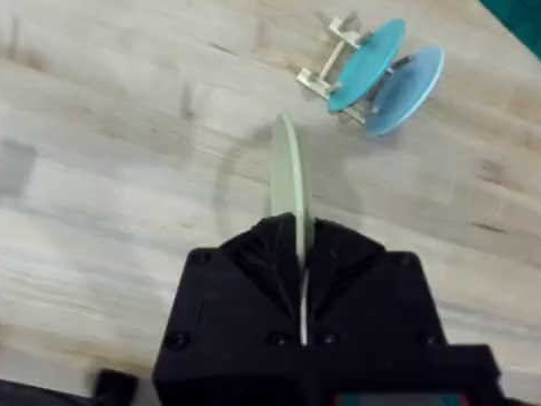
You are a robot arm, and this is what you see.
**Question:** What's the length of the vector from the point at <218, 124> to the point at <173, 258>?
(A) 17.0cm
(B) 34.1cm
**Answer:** (A) 17.0cm

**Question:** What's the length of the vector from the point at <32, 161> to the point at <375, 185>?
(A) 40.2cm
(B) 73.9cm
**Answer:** (A) 40.2cm

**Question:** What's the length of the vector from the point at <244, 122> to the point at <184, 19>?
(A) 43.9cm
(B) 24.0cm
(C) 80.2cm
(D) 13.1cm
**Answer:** (D) 13.1cm

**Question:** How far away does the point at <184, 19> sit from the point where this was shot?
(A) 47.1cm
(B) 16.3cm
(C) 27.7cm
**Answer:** (A) 47.1cm

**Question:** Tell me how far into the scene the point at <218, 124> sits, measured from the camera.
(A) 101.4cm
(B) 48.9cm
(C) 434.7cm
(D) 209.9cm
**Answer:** (B) 48.9cm

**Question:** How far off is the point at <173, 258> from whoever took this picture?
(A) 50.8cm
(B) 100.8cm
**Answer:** (A) 50.8cm

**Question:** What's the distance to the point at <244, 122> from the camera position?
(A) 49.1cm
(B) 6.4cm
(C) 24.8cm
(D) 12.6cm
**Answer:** (A) 49.1cm

